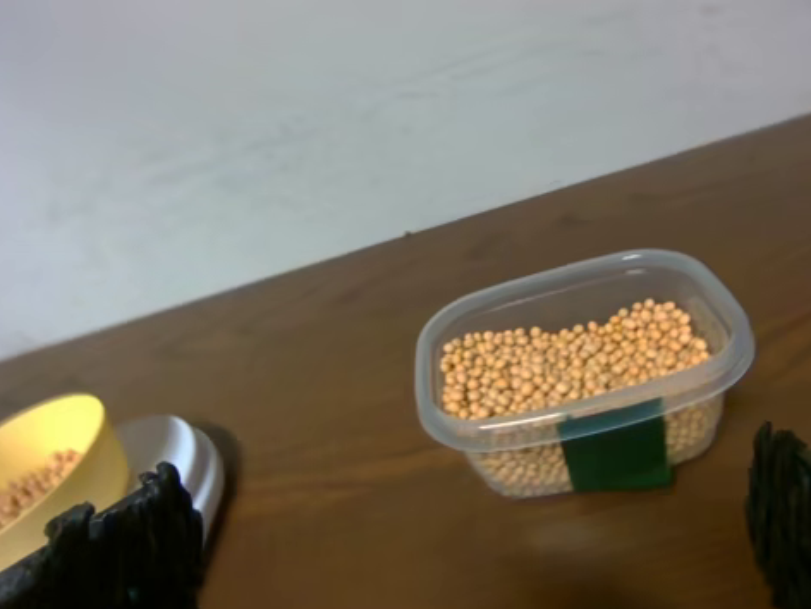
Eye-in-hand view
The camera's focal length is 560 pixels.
would 40 centimeters of forward travel leave the gripper short of the bowl at 62,424
Answer: no
would 8 centimeters of forward travel leave the gripper short of the green label
Answer: yes
The bowl at 62,424 sits on which side of the fingers, left or right?
Answer: It's left for the bowl at 62,424.
Q: lateral offset of the green label from the end effector's fingertips. [centimeters]
Answer: Close to 7.5 centimeters to the right.
